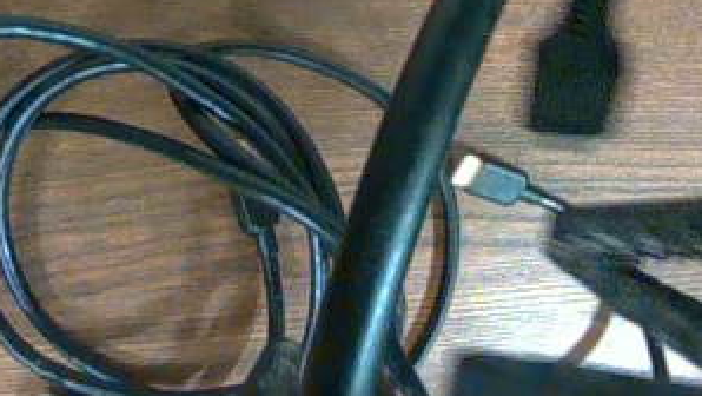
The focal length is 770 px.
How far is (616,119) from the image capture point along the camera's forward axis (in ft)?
1.033

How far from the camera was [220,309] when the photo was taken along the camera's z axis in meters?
0.268

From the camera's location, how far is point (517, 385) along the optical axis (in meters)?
0.144

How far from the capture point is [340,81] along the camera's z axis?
0.274 metres

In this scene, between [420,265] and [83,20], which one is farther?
[420,265]

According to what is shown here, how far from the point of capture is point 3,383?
247mm

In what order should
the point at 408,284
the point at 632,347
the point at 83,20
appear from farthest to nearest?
1. the point at 632,347
2. the point at 408,284
3. the point at 83,20

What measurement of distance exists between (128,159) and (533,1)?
16.7cm

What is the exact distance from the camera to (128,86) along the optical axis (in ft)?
0.828

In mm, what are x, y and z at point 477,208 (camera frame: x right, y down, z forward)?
(48, 3, 297)

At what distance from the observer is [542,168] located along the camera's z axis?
0.305 m

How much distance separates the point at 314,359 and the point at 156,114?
0.648 feet

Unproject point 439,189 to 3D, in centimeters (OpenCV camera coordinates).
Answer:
(3.3, -0.4, 29.0)

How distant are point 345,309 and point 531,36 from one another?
250mm

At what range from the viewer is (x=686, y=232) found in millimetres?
178

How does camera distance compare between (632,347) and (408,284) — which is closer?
(408,284)

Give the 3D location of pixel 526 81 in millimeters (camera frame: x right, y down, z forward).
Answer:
(69, -46, 300)

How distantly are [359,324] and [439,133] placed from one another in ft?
0.065

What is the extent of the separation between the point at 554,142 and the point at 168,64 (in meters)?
0.157

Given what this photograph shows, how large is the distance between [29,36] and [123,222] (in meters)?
0.067

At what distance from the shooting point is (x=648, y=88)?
1.047 feet

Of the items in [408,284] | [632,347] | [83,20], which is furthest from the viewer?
[632,347]
